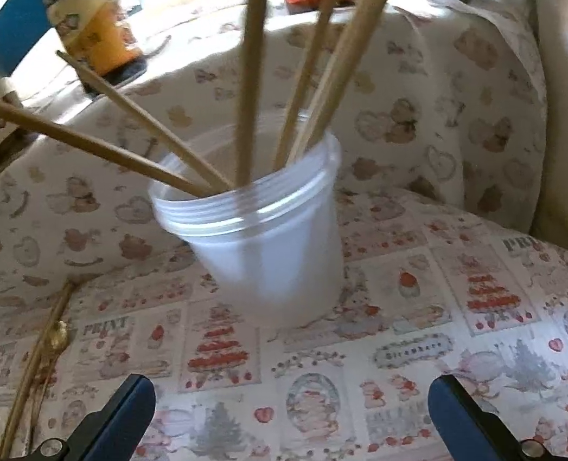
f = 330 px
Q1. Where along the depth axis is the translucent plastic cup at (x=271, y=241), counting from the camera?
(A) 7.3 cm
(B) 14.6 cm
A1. B

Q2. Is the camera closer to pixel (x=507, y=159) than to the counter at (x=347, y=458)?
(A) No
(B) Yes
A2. A

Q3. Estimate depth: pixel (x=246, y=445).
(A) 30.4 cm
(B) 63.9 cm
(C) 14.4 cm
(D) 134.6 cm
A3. C

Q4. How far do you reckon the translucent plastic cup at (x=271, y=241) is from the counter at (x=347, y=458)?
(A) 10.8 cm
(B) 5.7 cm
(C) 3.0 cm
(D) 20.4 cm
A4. A

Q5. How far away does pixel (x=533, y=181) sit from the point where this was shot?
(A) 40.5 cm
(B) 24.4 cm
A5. B

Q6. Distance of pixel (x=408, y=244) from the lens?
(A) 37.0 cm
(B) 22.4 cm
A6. B

